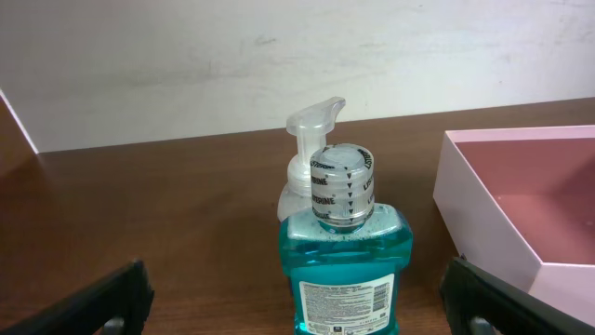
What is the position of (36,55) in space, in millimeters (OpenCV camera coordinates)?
(-478, -206, 545)

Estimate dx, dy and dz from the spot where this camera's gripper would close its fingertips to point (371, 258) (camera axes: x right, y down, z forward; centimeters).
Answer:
(3.9, 1.4, 6.4)

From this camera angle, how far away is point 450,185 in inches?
12.65

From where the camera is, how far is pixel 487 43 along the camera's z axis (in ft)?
1.82

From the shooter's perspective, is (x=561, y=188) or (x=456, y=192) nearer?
(x=456, y=192)

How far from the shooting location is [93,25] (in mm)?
523

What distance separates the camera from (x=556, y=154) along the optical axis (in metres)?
0.34

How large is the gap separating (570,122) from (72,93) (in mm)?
927

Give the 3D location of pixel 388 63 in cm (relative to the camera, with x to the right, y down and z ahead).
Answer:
(16.9, -19.7, 56.9)

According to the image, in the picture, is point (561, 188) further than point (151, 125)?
No

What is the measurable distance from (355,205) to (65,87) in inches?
26.07

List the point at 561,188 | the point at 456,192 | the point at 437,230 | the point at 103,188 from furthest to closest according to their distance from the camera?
the point at 103,188, the point at 561,188, the point at 437,230, the point at 456,192

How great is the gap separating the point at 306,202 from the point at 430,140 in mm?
374

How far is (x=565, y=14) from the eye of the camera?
1.755ft

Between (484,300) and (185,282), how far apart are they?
0.967 feet

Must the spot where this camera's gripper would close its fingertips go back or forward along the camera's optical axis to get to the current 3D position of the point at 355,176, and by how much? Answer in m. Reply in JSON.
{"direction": "forward", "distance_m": 0.044}

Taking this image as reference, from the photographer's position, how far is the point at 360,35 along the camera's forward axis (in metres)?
0.54

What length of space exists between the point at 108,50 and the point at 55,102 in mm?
165

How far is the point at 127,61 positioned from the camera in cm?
55.5

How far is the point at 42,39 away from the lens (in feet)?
1.75

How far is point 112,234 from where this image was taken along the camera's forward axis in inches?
15.11

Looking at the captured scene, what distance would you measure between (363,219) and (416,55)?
50.6 cm

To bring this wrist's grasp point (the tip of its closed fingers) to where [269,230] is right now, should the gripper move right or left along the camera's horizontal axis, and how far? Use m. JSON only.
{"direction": "left", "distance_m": 0.034}

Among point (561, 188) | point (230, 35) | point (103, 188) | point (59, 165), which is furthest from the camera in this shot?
point (59, 165)

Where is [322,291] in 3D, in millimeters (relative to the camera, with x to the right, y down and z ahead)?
(13, 70, 171)

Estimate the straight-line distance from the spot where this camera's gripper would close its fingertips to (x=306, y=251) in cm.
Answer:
6.6
